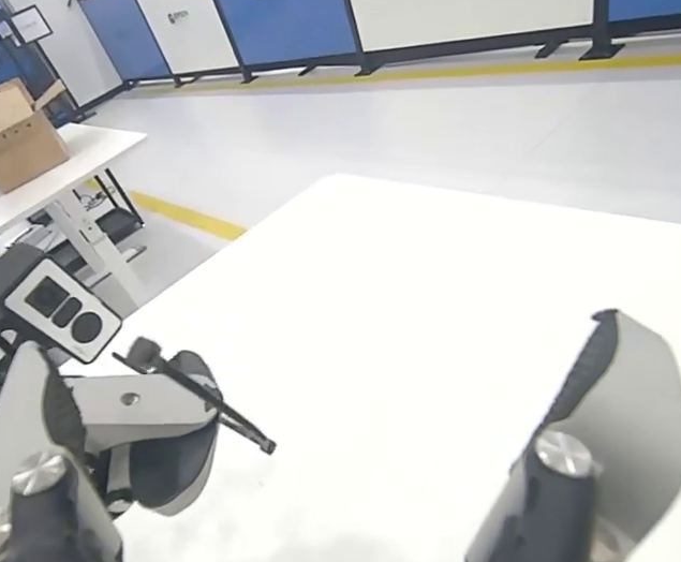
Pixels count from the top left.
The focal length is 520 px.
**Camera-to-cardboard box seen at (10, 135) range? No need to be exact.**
1.4 metres

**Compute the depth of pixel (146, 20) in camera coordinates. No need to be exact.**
4.3 metres

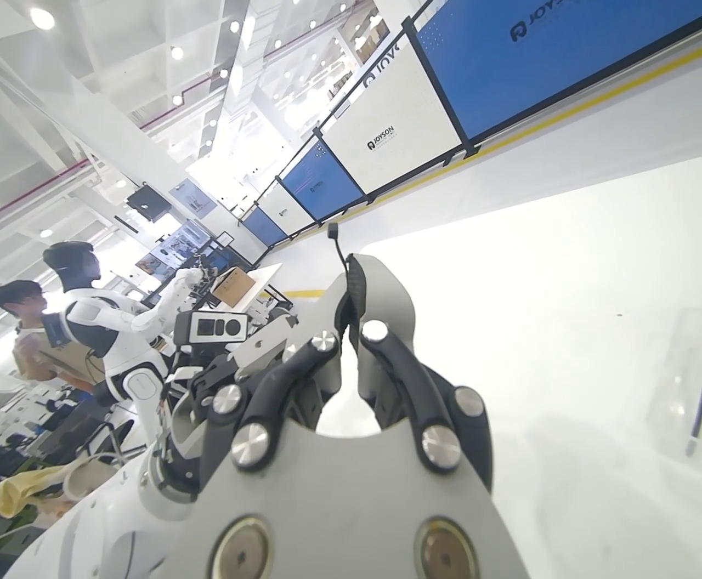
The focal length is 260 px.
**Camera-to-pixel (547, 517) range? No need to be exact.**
0.2 metres

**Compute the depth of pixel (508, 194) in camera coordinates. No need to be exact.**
1.5 metres

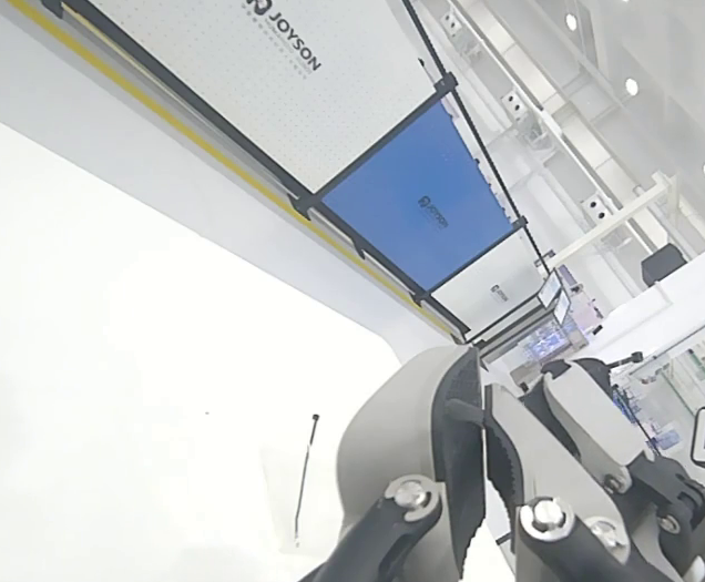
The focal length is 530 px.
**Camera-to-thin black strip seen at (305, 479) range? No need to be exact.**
0.4 metres

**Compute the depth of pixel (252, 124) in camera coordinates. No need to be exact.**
2.4 metres

